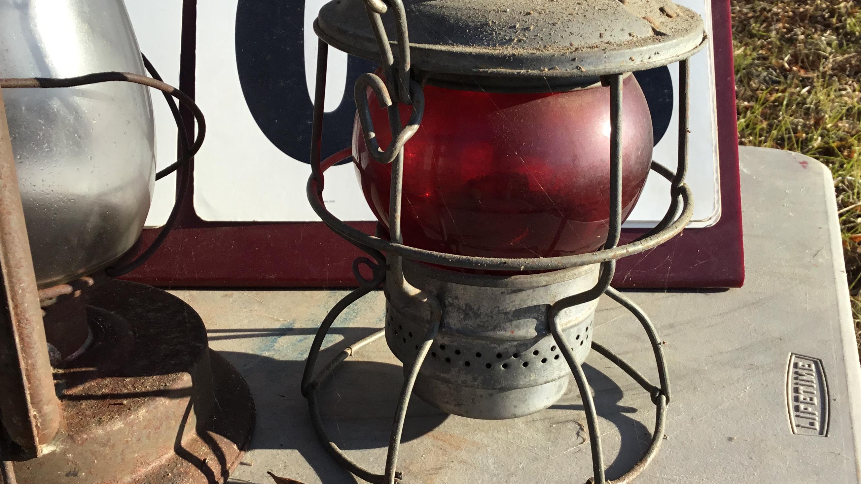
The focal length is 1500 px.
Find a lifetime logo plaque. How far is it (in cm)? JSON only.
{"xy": [807, 396], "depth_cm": 57.8}
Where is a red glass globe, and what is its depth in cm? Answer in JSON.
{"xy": [509, 170], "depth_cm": 47.7}
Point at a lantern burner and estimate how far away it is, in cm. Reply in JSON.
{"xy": [490, 337], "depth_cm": 51.7}
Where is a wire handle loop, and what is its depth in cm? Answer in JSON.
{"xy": [392, 116], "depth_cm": 47.0}
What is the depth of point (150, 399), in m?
0.509
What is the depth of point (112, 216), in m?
0.497
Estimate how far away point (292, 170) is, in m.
0.684
